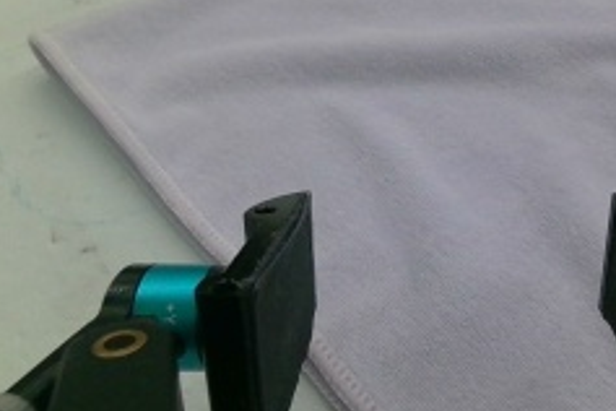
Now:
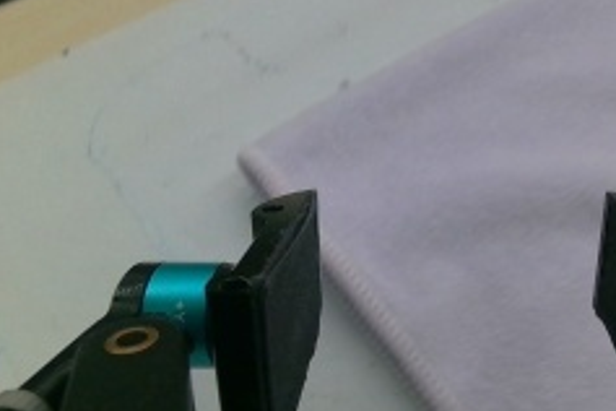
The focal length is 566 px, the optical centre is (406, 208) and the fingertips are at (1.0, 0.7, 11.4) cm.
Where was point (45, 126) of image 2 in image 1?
out of view
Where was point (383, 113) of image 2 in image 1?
[156, 16]
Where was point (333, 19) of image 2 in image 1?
out of view
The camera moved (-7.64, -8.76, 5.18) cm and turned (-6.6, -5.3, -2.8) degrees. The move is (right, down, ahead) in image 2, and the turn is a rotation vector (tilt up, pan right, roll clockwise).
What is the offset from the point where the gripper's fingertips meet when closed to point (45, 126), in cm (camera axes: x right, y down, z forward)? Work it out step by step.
Same point in image 1: out of view, so can't triangulate
Depth by eye ≈ 21.7 cm
Right of the camera ≈ -14.0 cm
Down from the camera ≈ -3.2 cm
From the fingertips = (right, down, depth) - fingertips = (-14.0, -3.2, 21.7) - (1.0, 0.7, 11.4) = (-15.0, -3.9, 10.3) cm
Is that point where the fingertips would close? no
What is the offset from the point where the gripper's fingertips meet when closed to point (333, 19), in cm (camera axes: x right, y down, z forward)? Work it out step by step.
Same point in image 1: out of view, so can't triangulate
Depth by eye ≈ 24.7 cm
Right of the camera = (x - centre x) * depth / focal length = (333 - 406) * 24.7 / 566 = -3.2 cm
Down from the camera = (y - centre y) * depth / focal length = (19 - 208) * 24.7 / 566 = -8.2 cm
From the fingertips = (right, down, depth) - fingertips = (-3.2, -8.2, 24.7) - (1.0, 0.7, 11.4) = (-4.2, -8.9, 13.3) cm
Is that point where the fingertips would close? no
